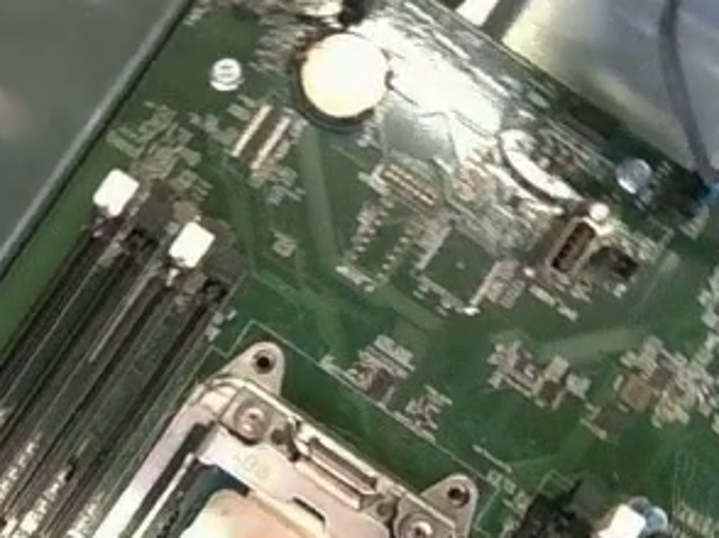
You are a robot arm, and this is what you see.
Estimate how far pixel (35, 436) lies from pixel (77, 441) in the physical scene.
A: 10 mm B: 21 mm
A: 10 mm

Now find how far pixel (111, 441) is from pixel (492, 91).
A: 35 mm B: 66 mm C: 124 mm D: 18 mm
C: 124 mm

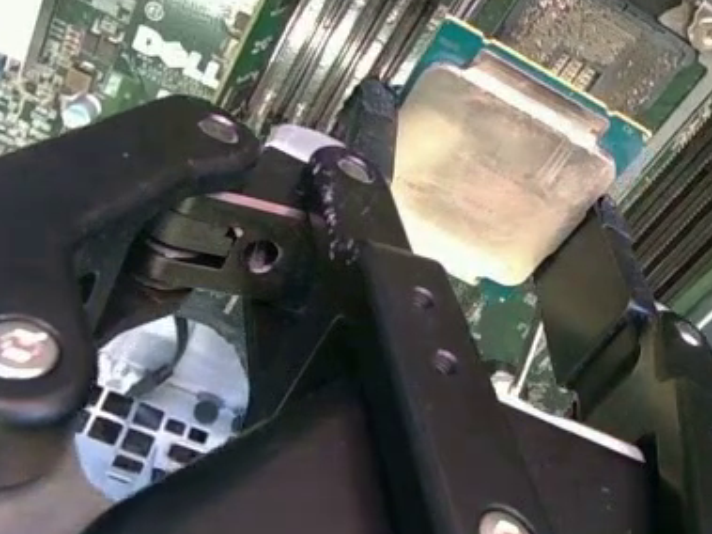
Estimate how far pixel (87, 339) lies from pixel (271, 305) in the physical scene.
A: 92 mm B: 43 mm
B: 43 mm

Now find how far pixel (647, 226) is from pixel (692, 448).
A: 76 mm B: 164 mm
B: 164 mm

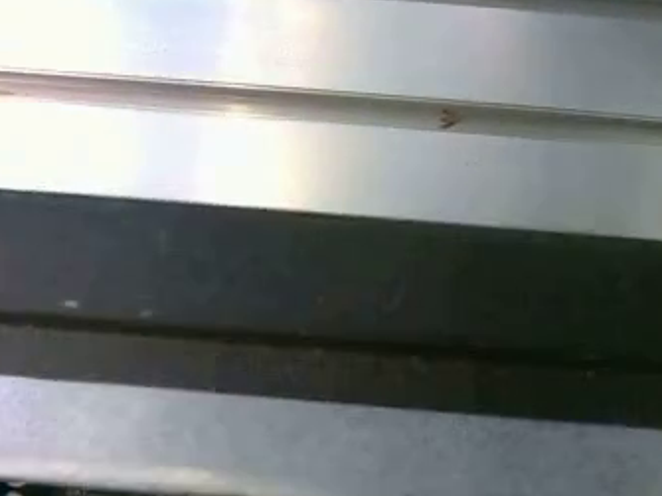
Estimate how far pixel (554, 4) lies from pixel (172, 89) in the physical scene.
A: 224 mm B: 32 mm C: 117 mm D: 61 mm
C: 117 mm

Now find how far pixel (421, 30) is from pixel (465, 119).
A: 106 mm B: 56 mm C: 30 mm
C: 30 mm

